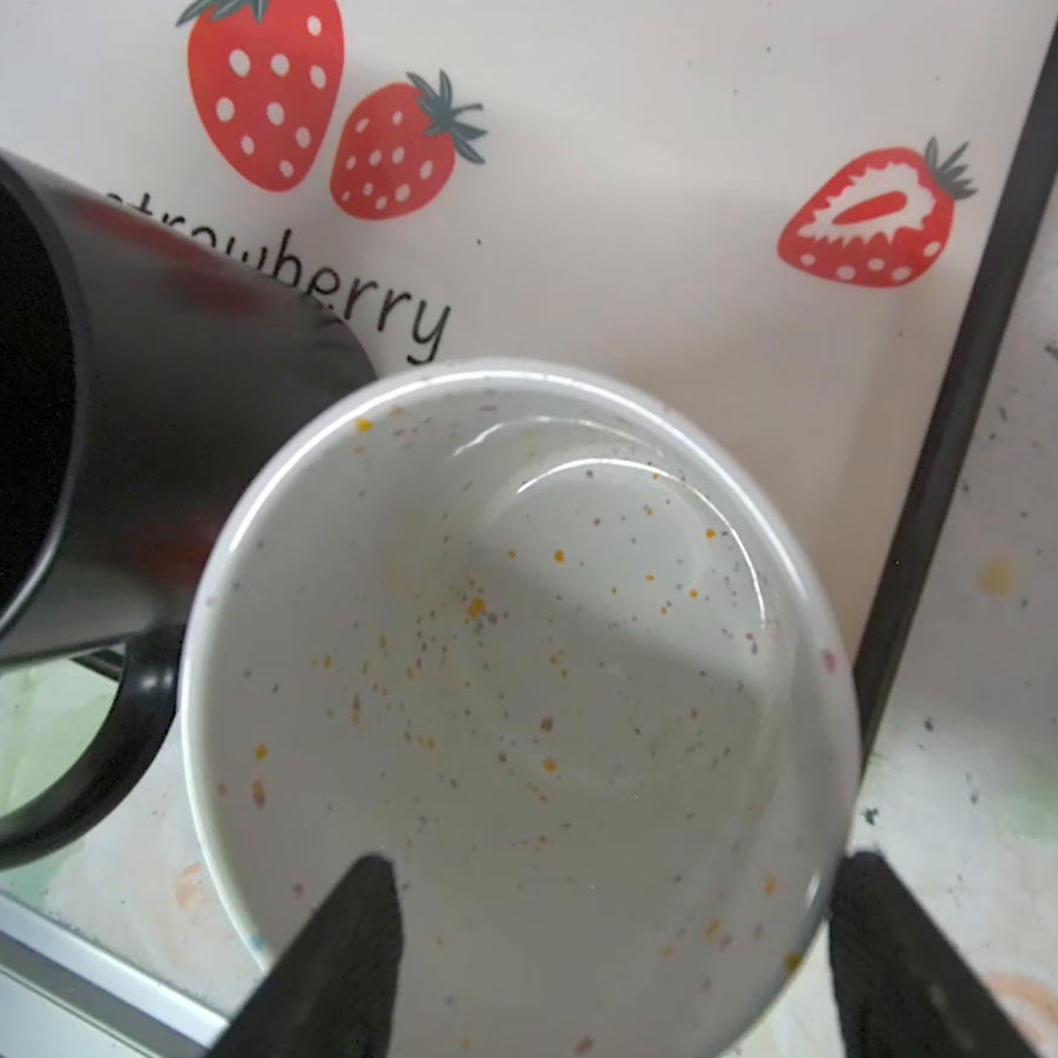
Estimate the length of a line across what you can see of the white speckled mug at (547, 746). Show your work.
Real size ≈ 8.7 cm
Opposite edges: (236, 514), (813, 945)
Size in pixels = √((813 − 236)² + (945 − 514)²) = 720 px
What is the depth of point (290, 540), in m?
0.12
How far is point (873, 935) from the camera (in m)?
0.08
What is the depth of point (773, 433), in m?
0.19
